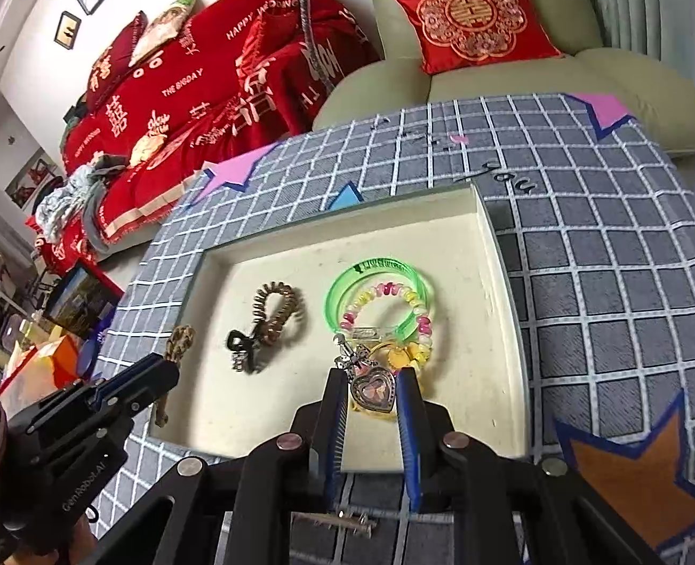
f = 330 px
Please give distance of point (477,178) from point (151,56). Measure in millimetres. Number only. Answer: 1896
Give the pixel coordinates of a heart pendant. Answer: (374,392)
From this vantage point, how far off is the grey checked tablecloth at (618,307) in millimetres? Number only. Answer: 175
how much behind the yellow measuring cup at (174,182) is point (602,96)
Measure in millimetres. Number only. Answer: can't see any yellow measuring cup
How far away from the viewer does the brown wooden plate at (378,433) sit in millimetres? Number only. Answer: not in frame
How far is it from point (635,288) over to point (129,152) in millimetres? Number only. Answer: 2310
